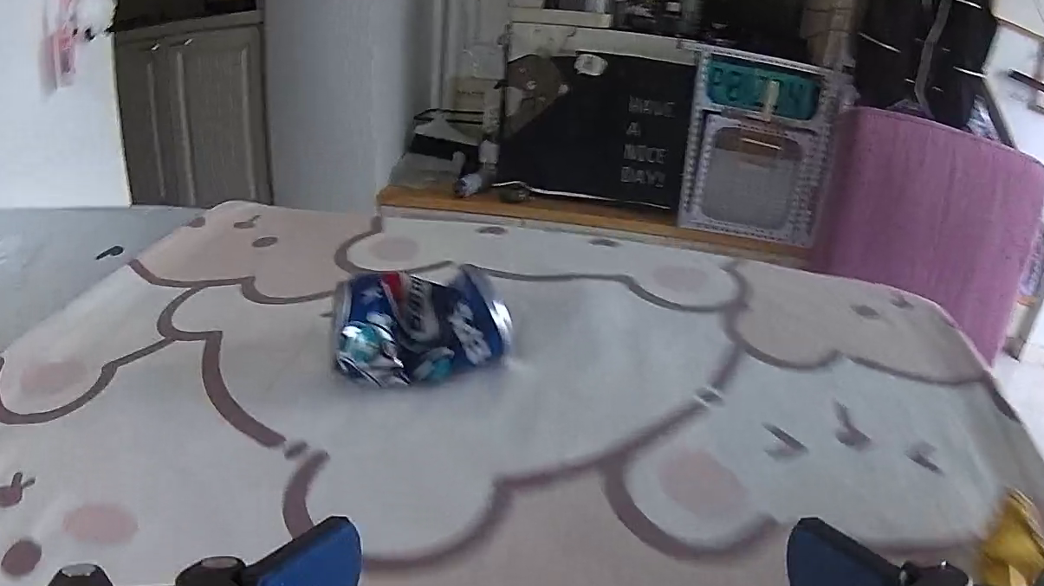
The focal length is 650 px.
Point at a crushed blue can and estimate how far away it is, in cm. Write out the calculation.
Location: (399, 329)
Opposite edges: (332, 333), (510, 319)
Size in the image = √((510 - 332)² + (333 - 319)²) = 179 px
True size ≈ 10.1 cm
Distance from the camera = focal length · true size / size in the image = 650 · 10.1 / 179 = 36.7 cm
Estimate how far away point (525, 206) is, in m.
2.11
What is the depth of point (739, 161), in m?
1.88
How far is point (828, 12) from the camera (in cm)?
166.4
